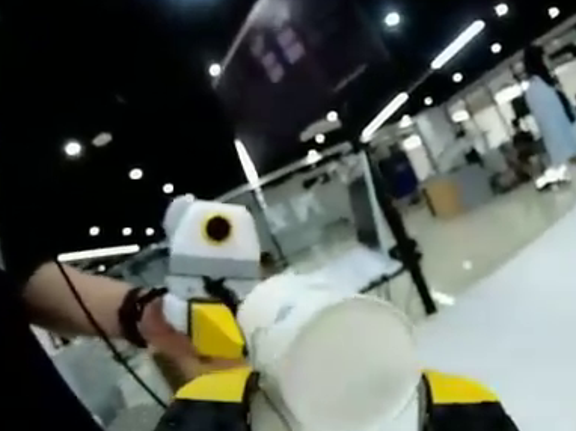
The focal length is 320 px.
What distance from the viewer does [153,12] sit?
1984 mm

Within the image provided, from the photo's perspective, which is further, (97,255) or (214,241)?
(97,255)

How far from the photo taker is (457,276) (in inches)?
105.66

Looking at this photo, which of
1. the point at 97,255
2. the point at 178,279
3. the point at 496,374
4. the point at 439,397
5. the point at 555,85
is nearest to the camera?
the point at 439,397

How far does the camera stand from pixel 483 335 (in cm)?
45.9

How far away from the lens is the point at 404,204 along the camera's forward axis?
5414mm

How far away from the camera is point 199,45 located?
2.573 m

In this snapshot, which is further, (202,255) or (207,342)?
(202,255)

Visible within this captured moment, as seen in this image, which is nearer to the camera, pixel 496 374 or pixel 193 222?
pixel 193 222

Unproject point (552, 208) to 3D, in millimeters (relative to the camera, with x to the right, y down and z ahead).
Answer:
(3066, -129, 2813)

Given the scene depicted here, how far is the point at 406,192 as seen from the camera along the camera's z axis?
5.145 meters

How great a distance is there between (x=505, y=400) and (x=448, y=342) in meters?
0.216

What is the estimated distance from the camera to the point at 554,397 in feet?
0.768

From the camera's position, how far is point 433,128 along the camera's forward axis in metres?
4.874

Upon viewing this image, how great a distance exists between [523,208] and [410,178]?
207.0 centimetres

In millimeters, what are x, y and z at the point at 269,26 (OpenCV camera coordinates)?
(-60, -459, 683)

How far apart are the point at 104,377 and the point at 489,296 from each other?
2062 millimetres

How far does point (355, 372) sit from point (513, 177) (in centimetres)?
527.3

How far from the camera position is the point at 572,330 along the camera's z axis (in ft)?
1.026

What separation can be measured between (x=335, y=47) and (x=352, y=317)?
0.589 m

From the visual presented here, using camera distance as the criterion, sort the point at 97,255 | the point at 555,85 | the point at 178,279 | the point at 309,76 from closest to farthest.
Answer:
the point at 178,279 < the point at 309,76 < the point at 555,85 < the point at 97,255

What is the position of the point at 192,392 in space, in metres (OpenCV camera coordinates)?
(-0.030, 0.051, 0.081)

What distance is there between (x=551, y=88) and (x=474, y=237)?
2.287m
